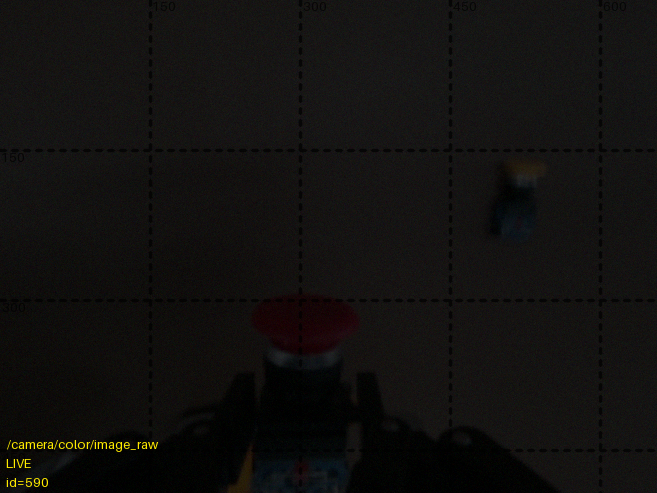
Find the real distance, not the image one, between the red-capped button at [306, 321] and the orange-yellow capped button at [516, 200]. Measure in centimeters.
Best guess: 32.4 cm.
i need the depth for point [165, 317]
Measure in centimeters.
Around 42.3 cm.
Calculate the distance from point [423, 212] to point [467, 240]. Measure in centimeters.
6.0 cm or so.
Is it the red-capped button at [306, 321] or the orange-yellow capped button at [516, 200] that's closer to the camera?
That's the red-capped button.
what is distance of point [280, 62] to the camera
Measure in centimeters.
35.9 cm.
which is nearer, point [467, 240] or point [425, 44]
Looks like point [425, 44].
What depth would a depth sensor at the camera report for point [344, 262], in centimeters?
The depth is 42.0 cm.
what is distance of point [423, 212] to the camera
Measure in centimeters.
41.1 cm or so.
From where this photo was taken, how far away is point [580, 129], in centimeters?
Depth: 39.8 cm.
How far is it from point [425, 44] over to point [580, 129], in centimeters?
Roughly 18.2 cm in a straight line.
